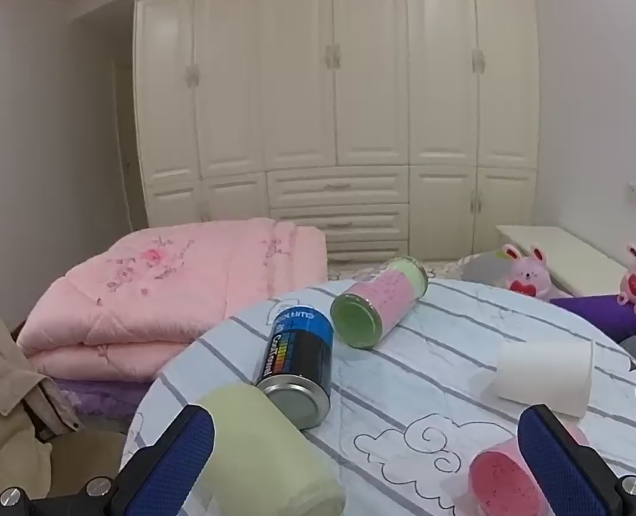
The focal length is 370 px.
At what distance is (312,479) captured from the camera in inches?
6.96

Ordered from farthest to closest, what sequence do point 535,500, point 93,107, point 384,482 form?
point 93,107 → point 384,482 → point 535,500

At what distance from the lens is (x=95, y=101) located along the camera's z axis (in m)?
2.779

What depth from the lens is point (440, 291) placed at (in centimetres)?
50.9

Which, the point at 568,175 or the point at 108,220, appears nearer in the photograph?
the point at 568,175

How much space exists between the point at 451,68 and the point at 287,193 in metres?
1.169

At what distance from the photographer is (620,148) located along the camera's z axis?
1.105 meters

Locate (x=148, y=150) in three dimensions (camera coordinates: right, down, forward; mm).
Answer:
(-1039, -677, 2021)

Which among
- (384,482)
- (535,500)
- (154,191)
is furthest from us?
(154,191)

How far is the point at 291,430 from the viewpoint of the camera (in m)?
0.217

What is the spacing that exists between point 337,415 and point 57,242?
299.6 cm

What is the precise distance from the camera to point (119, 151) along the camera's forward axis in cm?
328.3

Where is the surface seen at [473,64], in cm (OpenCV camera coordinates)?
(82.3, -112.7, 173.9)

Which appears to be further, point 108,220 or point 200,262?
point 108,220

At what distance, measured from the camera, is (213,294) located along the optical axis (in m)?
0.976

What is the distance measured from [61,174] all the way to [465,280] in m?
3.018

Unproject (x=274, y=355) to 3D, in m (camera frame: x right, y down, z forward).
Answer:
(-0.038, 0.081, 0.301)

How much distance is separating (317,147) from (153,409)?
182.5 centimetres

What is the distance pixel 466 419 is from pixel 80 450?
2.489ft

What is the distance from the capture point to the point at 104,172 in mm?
3057

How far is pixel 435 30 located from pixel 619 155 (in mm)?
1180

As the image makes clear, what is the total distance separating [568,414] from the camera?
0.248 m

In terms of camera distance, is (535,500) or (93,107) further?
(93,107)
